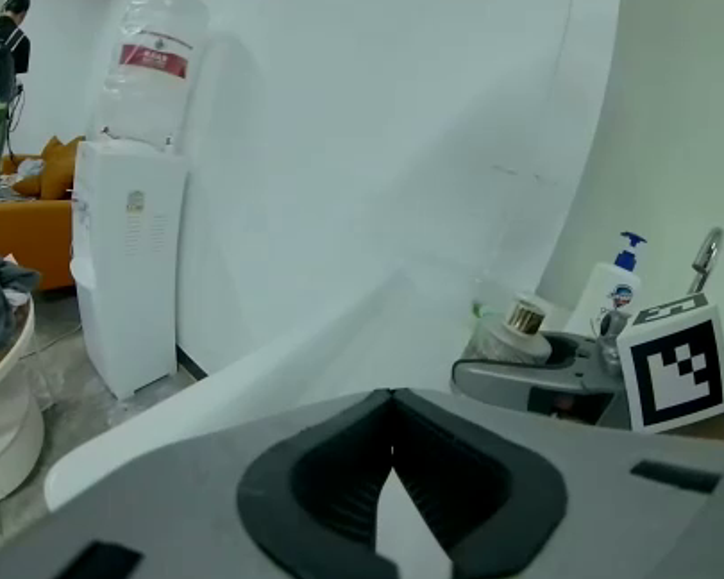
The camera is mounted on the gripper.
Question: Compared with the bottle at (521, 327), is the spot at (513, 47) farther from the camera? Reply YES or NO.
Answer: YES.

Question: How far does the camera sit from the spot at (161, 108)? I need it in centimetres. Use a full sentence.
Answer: In camera coordinates, the spot at (161, 108) has a depth of 59.3 cm.

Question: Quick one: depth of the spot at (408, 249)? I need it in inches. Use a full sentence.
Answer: From where the picture was taken, the spot at (408, 249) is about 20.2 in away.

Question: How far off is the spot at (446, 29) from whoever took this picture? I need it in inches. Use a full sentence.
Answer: From the viewpoint of this photo, the spot at (446, 29) is 14.5 in away.

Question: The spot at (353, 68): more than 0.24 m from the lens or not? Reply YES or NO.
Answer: YES.

